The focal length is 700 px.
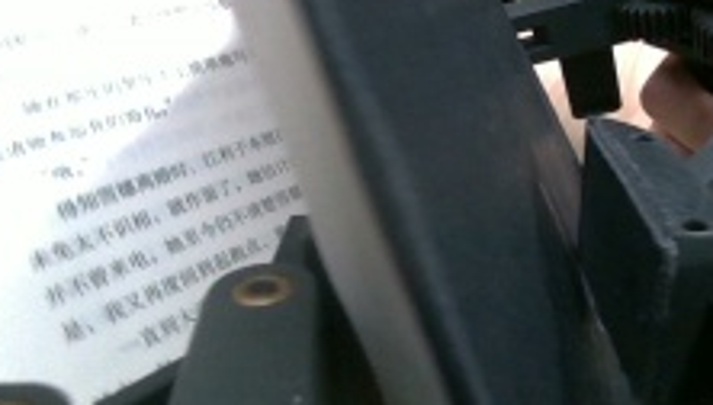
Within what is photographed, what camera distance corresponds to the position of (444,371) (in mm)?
58

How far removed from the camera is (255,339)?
6.6 centimetres

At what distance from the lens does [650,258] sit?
0.07 meters

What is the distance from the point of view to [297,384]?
0.199ft

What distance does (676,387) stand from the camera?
77 mm

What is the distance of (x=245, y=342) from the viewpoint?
0.07 m

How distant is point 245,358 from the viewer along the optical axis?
0.06m

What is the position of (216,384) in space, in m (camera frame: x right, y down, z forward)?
(-0.011, 0.015, 0.060)

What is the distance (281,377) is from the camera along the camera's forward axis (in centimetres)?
6.1
